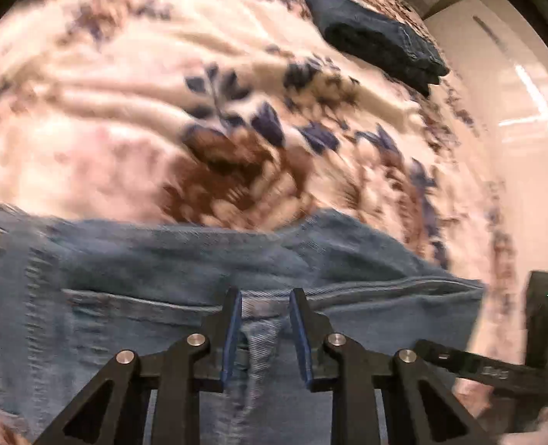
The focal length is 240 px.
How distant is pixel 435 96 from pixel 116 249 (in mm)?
575

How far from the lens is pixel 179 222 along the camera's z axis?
150 mm

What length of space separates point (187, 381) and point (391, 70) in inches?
18.39

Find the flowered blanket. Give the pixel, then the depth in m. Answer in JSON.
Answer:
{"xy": [116, 99], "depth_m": 0.147}

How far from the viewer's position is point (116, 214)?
136 mm

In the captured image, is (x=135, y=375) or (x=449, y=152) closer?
(x=135, y=375)

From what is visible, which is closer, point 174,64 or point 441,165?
point 174,64

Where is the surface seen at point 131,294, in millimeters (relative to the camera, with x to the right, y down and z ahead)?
(-84, 42, 115)

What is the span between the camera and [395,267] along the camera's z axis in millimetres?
168

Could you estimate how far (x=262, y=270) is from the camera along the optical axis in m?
0.143

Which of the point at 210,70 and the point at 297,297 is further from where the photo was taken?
the point at 210,70

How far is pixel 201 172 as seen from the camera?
0.535ft

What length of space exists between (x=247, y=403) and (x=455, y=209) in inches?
15.57

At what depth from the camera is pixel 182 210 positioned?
152 mm

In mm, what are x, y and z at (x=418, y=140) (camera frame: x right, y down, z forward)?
(229, -132, 304)

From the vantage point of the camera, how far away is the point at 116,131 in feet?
0.470

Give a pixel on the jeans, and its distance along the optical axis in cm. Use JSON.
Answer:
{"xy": [107, 279], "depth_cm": 10.9}

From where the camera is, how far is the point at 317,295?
0.478ft

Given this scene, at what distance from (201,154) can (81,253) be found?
0.110 m
